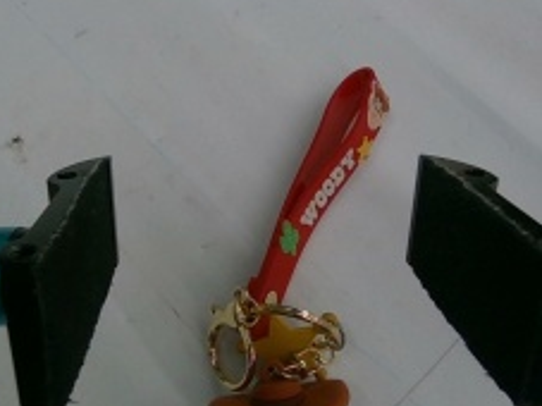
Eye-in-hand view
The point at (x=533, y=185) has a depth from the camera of 8 inches.
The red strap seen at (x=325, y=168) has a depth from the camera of 7 inches.
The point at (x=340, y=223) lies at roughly 8 inches from the camera.
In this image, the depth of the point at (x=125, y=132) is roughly 8 inches.
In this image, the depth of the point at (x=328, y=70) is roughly 9 inches.
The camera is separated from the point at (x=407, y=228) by 8 inches.
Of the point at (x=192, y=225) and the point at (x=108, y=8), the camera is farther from the point at (x=108, y=8).
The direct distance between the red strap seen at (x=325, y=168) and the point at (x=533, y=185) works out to 3 inches.
